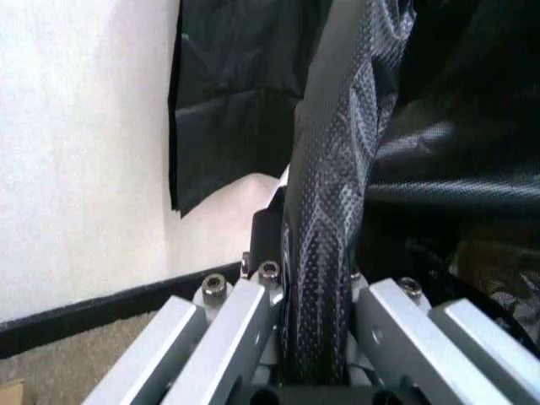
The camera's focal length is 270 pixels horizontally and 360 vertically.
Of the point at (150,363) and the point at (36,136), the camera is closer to the point at (150,363).
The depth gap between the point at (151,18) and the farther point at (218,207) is 6.9 inches.
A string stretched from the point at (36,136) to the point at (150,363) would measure 13.7 inches.
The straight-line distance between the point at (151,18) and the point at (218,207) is 9.6 inches.
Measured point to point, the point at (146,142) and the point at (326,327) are 13.9 inches apart.
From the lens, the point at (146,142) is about 14.6 inches away.
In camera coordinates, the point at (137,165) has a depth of 14.9 inches.
